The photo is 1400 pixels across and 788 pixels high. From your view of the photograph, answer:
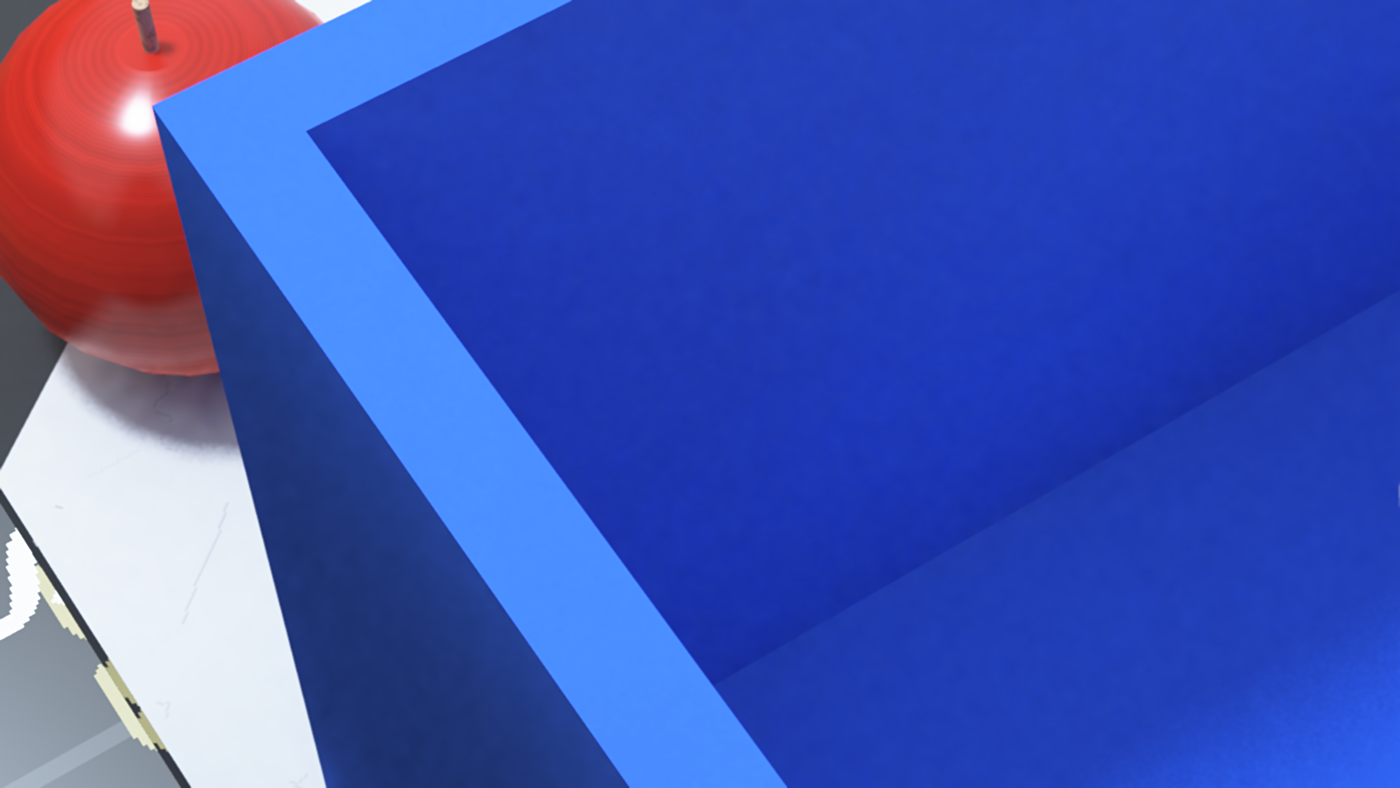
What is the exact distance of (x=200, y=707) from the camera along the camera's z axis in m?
0.469

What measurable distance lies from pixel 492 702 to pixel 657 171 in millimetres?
76

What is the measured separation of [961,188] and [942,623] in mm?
96

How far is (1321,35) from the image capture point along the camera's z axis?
425 mm

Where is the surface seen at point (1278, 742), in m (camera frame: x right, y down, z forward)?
(0.087, 0.052, 0.460)

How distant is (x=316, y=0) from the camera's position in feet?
1.798

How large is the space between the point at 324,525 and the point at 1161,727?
166 mm

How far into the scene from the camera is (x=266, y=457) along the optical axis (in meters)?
0.357

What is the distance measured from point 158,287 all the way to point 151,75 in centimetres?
3.2

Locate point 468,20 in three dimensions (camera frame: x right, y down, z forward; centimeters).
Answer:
(-2.4, -3.9, 32.2)

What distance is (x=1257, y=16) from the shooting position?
1.347 feet

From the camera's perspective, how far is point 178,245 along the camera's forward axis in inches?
18.10

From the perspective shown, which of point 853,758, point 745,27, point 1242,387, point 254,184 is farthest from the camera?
point 1242,387

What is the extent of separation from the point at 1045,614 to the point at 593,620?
0.202 meters

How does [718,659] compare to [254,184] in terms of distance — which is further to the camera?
[718,659]

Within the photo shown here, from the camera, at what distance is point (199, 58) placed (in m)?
0.463

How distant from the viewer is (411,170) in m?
0.329

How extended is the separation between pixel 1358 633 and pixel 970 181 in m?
0.116

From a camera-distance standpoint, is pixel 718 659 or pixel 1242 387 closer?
pixel 718 659

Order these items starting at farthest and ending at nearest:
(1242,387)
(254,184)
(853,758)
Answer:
1. (1242,387)
2. (853,758)
3. (254,184)

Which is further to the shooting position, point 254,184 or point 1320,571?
point 1320,571

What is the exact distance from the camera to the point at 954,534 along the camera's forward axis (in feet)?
1.563

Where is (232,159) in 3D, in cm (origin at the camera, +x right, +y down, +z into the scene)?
(-4.7, -2.4, 31.2)
